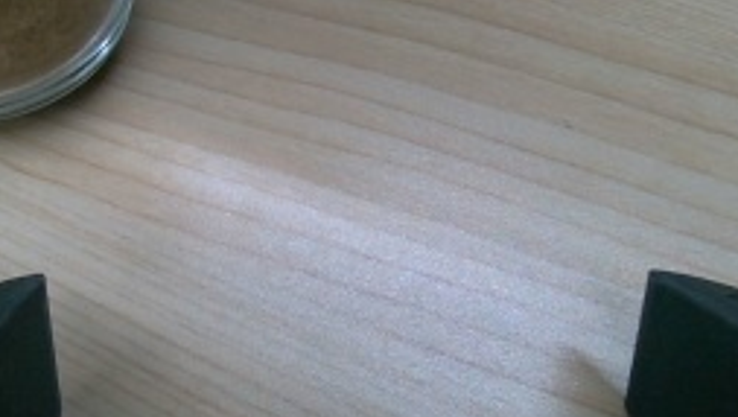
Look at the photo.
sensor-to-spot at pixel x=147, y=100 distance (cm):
9.5
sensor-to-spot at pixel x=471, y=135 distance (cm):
9.8
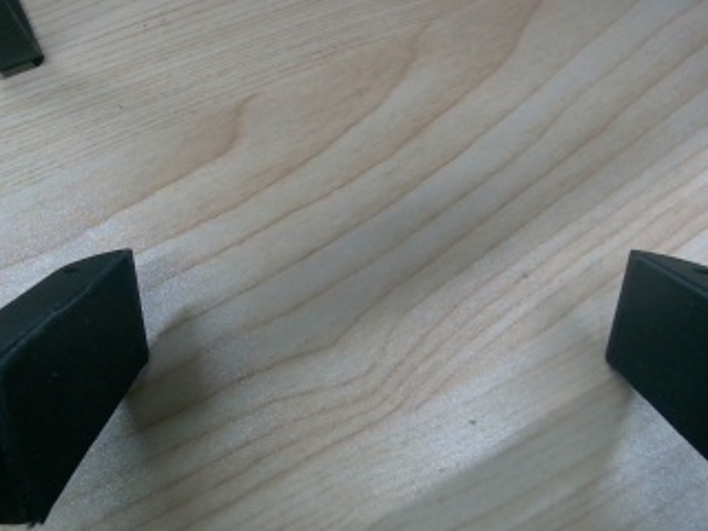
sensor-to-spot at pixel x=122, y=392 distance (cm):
8.9
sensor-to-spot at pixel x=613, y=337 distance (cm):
11.5
